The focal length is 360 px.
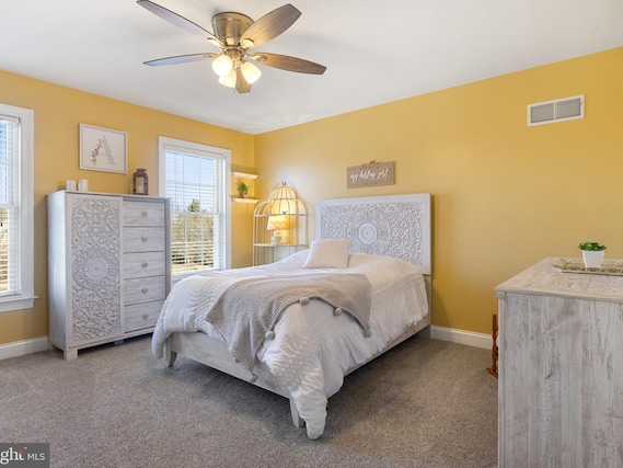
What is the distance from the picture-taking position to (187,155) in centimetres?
467

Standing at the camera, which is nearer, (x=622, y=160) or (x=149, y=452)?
(x=149, y=452)

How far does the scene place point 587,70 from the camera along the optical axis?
287 cm

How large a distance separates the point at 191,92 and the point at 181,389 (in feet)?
9.37

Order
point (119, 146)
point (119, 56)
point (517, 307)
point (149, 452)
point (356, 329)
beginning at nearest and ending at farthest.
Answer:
point (517, 307)
point (149, 452)
point (356, 329)
point (119, 56)
point (119, 146)

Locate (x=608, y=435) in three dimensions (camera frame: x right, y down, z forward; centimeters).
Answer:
(100, 68, 117)

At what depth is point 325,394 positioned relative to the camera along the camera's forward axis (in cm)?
207

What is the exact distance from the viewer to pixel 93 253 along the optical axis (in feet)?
11.3

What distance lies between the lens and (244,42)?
231 centimetres

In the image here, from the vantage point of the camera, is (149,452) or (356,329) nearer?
(149,452)

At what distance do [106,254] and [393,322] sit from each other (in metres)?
2.76

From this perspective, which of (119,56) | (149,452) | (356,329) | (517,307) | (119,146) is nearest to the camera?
(517,307)

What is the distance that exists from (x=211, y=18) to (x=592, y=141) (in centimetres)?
307

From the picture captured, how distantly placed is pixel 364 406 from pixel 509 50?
292 cm

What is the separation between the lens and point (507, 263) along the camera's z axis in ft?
10.6

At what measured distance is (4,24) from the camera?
257 centimetres

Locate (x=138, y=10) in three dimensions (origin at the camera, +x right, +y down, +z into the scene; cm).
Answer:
(-111, -144, 234)

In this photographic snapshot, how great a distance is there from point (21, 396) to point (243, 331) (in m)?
1.69

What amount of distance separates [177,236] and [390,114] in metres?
2.98

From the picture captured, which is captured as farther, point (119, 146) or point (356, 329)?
point (119, 146)

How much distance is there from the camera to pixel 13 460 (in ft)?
6.17

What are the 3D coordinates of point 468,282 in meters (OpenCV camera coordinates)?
(1.55, 0.48, 3.47)

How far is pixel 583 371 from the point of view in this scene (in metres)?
1.21
